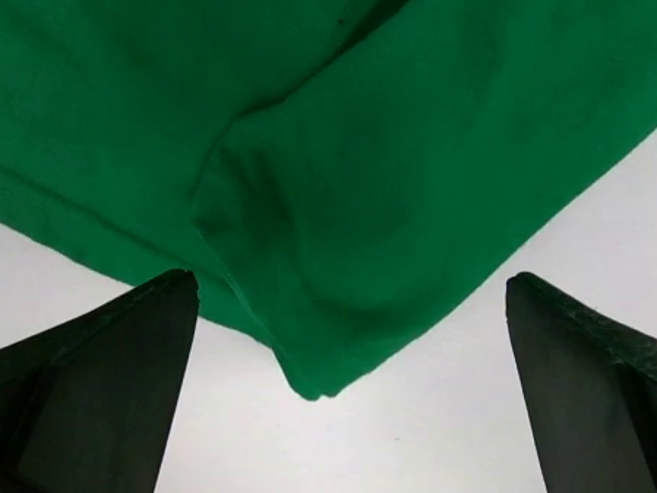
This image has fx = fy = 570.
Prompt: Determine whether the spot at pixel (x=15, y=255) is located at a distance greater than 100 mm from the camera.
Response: Yes.

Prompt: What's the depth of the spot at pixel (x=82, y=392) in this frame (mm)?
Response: 96 mm.

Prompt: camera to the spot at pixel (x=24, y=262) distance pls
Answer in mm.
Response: 210 mm.

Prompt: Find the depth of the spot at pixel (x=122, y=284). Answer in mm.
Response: 217 mm.

